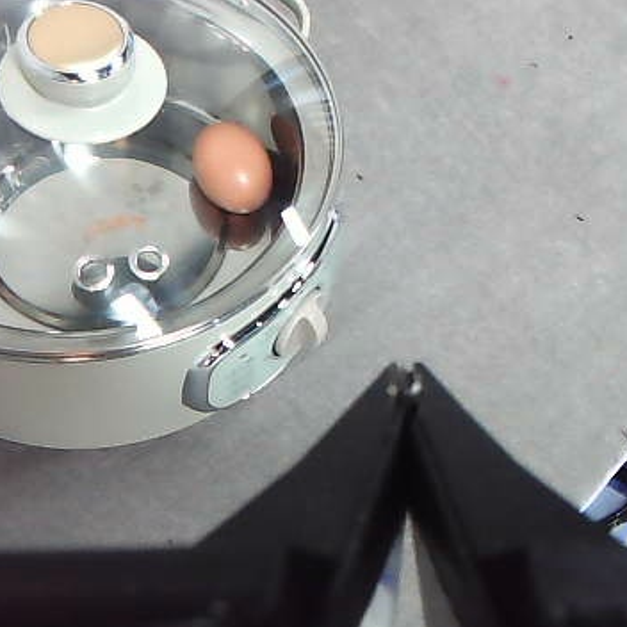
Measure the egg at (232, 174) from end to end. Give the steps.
Physical size ≈ 5.3 cm
Endpoints: (232, 123), (232, 212)
Apparent size = 212 − 123 = 89 px
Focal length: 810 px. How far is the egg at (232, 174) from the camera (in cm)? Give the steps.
Distance = focal length × physical size / apparent size = 810 × 5.3 / 89 = 48.2 cm
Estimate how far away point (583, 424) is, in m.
0.507
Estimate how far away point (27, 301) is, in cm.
44.3
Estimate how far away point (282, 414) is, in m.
0.471
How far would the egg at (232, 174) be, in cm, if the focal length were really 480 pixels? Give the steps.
Distance = focal length × physical size / apparent size = 480 × 5.3 / 89 = 28.6 cm
